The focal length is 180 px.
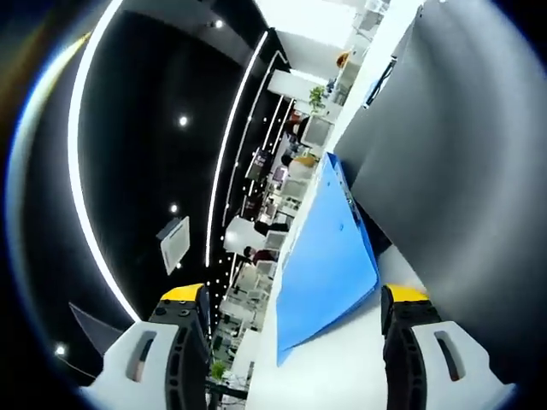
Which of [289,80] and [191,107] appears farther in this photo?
[289,80]

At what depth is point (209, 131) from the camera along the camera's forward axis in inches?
139.03

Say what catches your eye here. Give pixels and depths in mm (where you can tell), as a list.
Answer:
- dark grey folder (461, 170)
- blue folder (329, 265): 202 mm

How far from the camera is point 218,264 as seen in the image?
5.32 meters

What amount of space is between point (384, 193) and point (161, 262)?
4303 mm

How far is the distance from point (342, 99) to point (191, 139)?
306.0 centimetres

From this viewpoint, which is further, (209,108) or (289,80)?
(289,80)

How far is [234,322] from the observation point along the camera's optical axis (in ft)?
14.97

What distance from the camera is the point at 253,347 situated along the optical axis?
1602 mm

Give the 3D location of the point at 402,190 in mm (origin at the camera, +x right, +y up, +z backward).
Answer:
(88, 13, -122)

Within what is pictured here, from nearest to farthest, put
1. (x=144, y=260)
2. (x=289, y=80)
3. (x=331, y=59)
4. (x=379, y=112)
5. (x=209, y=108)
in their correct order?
1. (x=379, y=112)
2. (x=144, y=260)
3. (x=209, y=108)
4. (x=331, y=59)
5. (x=289, y=80)

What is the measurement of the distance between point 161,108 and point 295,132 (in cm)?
225.9

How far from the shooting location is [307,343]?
0.706ft

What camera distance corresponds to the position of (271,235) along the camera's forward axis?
315.3 centimetres

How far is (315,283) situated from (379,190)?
0.499ft

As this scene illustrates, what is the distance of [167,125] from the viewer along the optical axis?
7.479 ft

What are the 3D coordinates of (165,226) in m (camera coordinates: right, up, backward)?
(-2.586, -0.395, -3.057)

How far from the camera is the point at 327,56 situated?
4017 millimetres
